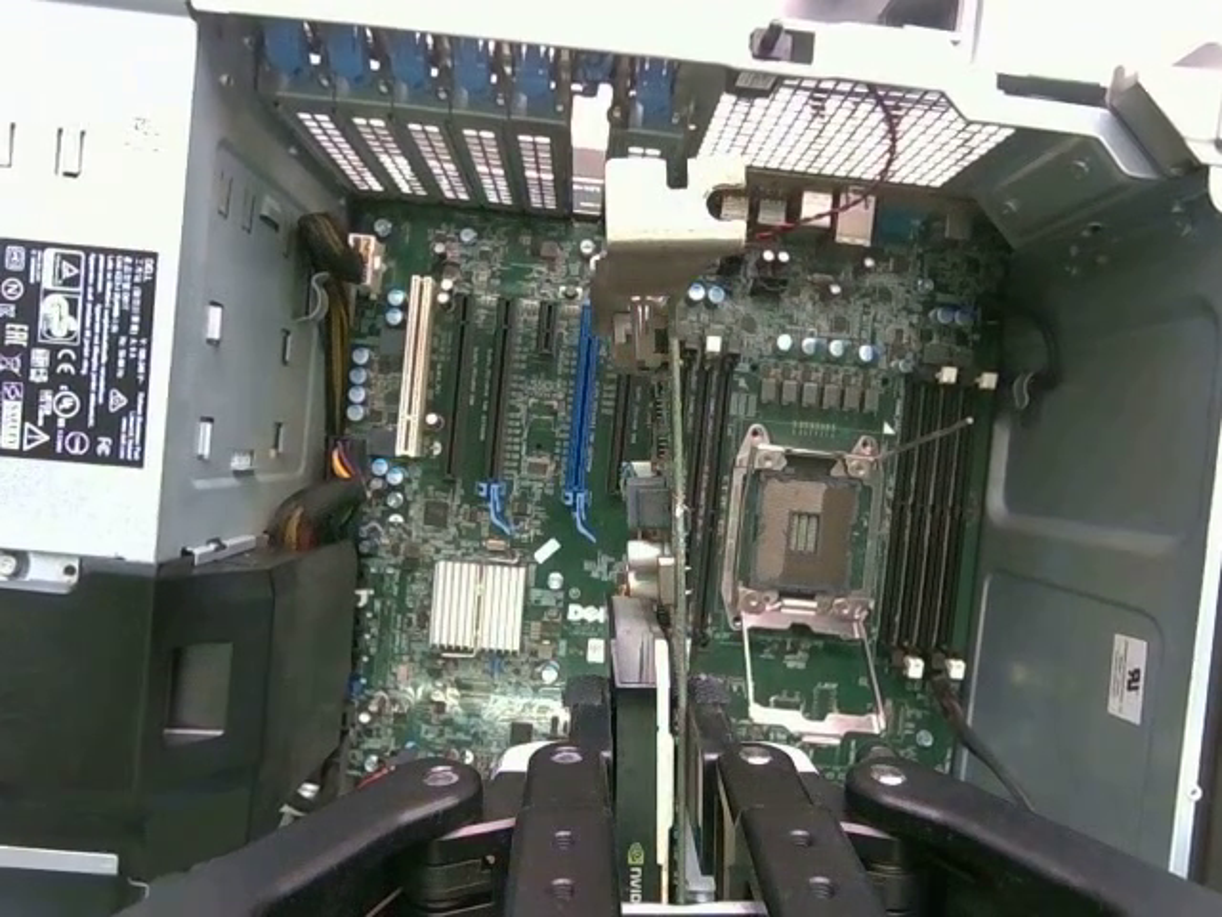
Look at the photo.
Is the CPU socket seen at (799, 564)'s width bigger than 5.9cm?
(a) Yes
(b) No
(a) Yes
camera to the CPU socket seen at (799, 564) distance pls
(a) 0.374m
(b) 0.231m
(a) 0.374m
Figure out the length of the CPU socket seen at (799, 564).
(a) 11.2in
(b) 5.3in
(b) 5.3in
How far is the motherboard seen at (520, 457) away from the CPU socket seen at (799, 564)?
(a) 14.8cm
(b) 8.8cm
(a) 14.8cm
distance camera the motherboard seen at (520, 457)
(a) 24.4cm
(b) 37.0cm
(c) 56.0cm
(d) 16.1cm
(b) 37.0cm
